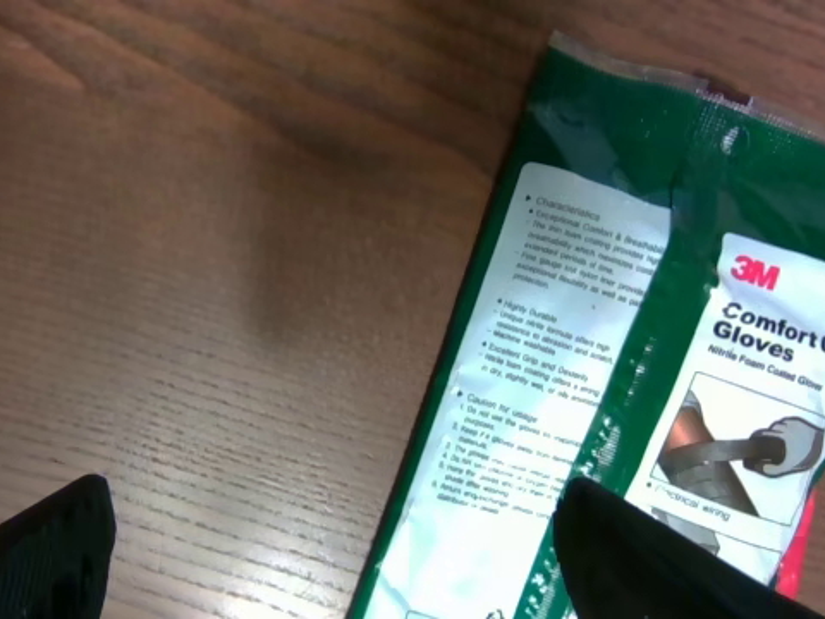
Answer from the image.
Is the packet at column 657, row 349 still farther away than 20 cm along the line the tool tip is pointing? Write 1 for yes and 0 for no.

0

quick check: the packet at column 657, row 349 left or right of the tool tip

I'm going with right.

